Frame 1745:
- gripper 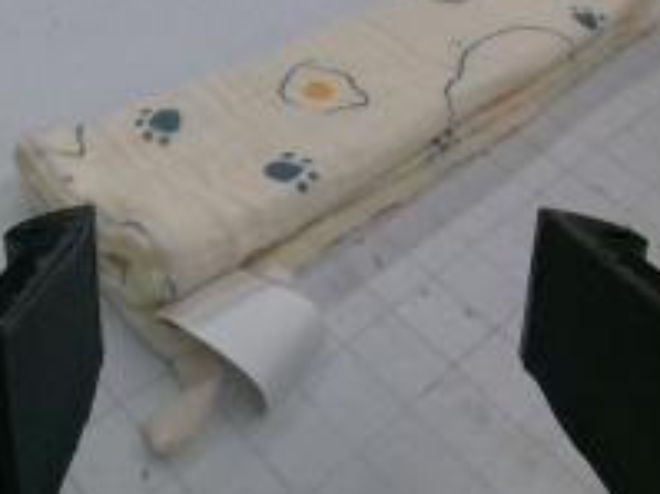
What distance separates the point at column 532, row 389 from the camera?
Approx. 20.8 cm
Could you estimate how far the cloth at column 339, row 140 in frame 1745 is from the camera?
Approx. 22.0 cm
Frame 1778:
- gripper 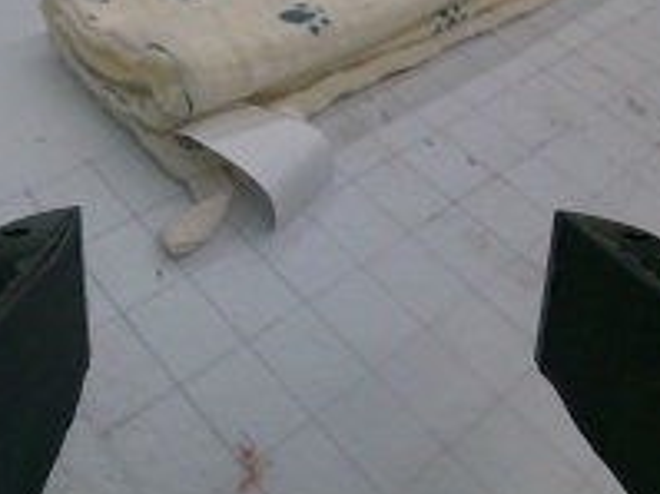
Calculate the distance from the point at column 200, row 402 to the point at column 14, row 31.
Approx. 14.8 cm
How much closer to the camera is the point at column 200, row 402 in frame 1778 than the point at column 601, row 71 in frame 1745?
15.6 cm
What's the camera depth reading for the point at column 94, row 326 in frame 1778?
Approx. 16.7 cm
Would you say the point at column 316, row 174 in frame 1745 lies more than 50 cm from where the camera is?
No
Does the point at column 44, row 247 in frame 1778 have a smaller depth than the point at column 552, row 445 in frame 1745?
Yes
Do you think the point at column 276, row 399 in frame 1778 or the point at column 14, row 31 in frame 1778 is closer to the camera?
The point at column 276, row 399 in frame 1778
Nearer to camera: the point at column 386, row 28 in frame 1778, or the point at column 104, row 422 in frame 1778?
The point at column 104, row 422 in frame 1778
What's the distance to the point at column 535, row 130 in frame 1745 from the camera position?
Approx. 28.3 cm
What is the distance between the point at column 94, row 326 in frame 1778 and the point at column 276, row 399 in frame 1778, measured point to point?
Approx. 4.6 cm
